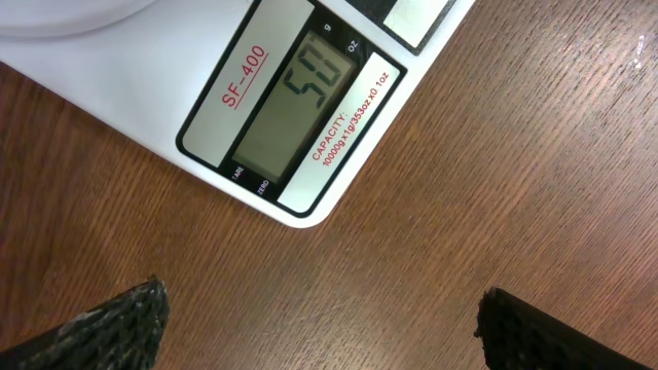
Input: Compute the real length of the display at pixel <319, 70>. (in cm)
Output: I'd say 5.1 cm.
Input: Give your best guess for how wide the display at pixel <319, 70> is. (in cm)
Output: That'd be about 2.0 cm.
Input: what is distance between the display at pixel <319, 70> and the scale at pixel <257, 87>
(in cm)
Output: Roughly 2.2 cm in a straight line.
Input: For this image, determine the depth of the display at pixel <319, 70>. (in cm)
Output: Around 11.6 cm.
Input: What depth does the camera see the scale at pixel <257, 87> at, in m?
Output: It's about 0.115 m away.
